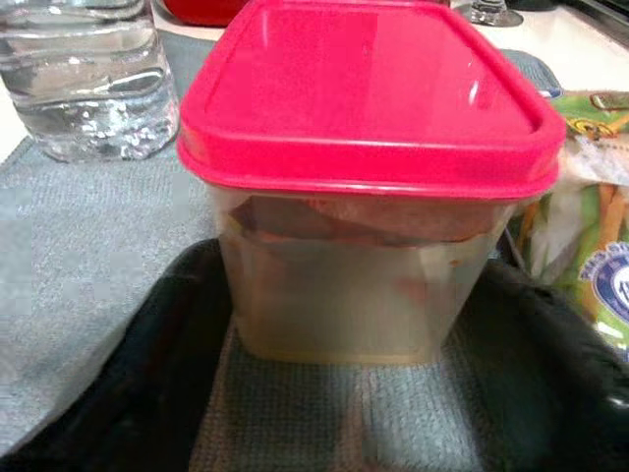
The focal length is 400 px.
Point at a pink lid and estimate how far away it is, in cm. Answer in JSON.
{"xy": [365, 177], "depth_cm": 5.7}
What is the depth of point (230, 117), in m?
0.06
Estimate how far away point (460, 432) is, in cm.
8.0
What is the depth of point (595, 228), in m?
0.10
